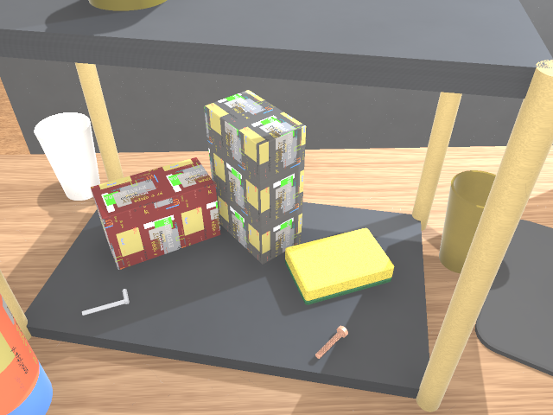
The distance between the lens and the bolt at (333, 341) is 485 mm.
Along the viewing axis, the cup at (70, 152) lies beyond the box at (157, 211) by 88 mm.
Of the spot at pixel (513, 314) and the spot at pixel (504, 132), the camera is closer to the spot at pixel (513, 314).
The hex key at (109, 305) is at a depth of 523 mm.
Of the pair the spot at pixel (57, 22) and the spot at pixel (339, 300), the one farther out is the spot at pixel (339, 300).
The distance separating the hex key at (109, 305) and the bolt at (333, 341) is roughly 238 mm.
The distance between the camera and the spot at pixel (535, 347) comes out to 498 mm.
